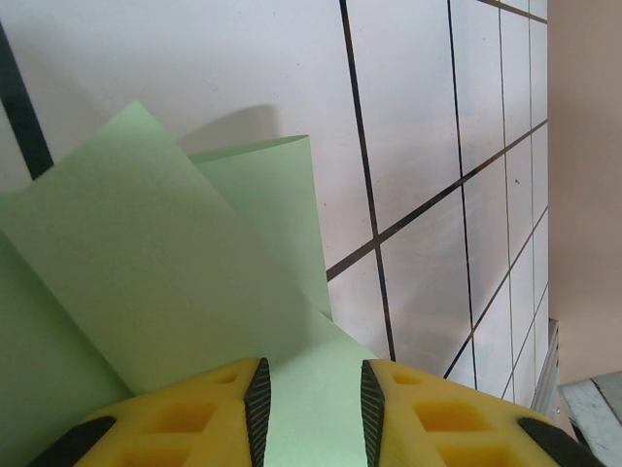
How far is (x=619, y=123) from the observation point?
457 millimetres

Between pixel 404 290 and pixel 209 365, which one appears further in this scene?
pixel 404 290

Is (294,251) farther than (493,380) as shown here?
No

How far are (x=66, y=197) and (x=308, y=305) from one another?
6.4cm

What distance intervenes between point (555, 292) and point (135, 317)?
635mm

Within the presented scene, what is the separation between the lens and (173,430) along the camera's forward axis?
69 millimetres

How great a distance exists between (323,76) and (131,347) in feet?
0.305

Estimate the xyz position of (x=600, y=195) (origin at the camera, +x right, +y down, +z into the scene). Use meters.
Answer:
(0.376, -0.053, 0.492)

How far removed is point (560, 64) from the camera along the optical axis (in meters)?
0.467

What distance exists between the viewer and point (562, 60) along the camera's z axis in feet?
1.528

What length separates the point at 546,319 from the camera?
490 millimetres

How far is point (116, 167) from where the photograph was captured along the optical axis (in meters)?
0.071

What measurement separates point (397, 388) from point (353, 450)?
0.065 m

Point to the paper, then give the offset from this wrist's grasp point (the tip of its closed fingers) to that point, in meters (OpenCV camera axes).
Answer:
[146,272], offset (-0.033, -0.027, -0.019)

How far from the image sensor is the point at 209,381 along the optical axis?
0.251 ft

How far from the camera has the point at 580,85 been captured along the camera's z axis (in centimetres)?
46.4

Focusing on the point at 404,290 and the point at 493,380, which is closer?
the point at 404,290

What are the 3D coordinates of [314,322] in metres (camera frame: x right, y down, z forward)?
(0.001, 0.024, 0.108)
